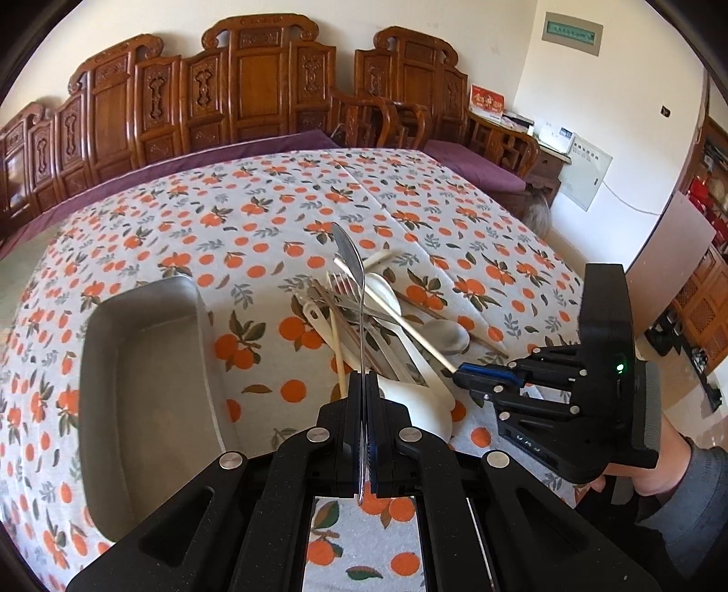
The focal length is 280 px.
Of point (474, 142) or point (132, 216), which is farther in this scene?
point (474, 142)

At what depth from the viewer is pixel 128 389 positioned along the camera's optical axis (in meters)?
0.181

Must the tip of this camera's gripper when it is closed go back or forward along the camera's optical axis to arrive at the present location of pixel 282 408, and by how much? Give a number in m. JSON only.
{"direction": "forward", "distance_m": 0.076}

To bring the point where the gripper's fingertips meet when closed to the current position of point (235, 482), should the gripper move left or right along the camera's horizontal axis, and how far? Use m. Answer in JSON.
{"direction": "left", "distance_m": 0.033}

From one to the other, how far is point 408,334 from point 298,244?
0.183m

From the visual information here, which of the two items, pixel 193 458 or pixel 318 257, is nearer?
pixel 193 458

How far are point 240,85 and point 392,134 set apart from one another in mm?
757

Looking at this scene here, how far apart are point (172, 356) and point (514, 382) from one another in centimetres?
29.7

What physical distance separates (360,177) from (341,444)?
0.533 metres

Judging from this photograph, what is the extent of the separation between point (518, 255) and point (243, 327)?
1.368 feet

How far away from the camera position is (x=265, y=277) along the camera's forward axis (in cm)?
29.8

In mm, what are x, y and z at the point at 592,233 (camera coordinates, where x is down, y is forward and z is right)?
(-474, 1265, 1424)

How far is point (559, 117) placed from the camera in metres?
1.130

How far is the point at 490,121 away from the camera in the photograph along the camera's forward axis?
3.932 feet

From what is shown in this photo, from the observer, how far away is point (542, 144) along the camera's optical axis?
1218mm

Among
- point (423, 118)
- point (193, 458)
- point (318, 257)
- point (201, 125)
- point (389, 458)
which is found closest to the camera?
point (389, 458)

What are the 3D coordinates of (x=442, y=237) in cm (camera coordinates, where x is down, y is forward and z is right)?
(-11.0, 40.3, 11.9)

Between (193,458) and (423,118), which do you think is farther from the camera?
(423,118)

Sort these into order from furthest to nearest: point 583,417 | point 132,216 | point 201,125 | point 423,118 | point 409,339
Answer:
point 201,125
point 423,118
point 132,216
point 409,339
point 583,417

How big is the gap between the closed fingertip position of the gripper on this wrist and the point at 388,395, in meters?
0.084

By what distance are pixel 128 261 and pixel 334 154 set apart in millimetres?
513

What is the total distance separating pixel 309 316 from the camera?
0.258 m

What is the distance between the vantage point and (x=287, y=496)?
0.173ft

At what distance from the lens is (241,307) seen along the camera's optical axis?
267mm

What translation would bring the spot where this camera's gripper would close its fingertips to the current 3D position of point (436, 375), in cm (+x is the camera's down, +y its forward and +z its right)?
(2.2, 10.4, 6.4)

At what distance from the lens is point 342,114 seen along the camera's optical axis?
958mm

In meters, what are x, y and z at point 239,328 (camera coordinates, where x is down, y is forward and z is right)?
(0.017, 0.250, -0.119)
